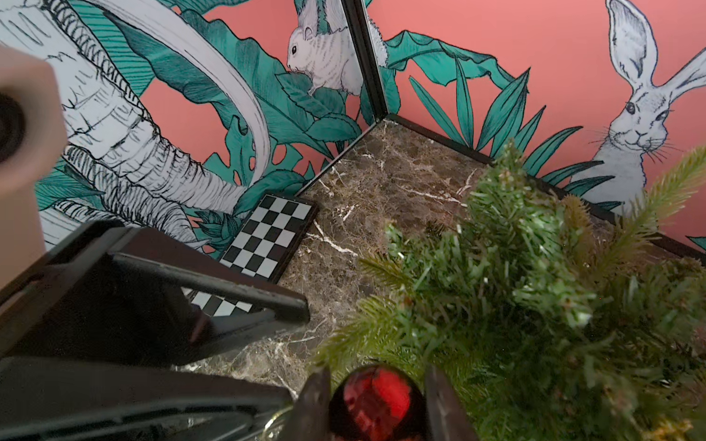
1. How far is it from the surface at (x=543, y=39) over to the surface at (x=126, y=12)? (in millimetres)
586 mm
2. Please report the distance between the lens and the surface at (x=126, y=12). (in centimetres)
45 cm
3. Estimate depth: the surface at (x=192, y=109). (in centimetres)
57 cm
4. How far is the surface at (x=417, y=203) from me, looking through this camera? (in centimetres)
62 cm
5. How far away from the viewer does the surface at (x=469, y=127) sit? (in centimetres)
64 cm
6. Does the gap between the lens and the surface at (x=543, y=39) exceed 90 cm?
no
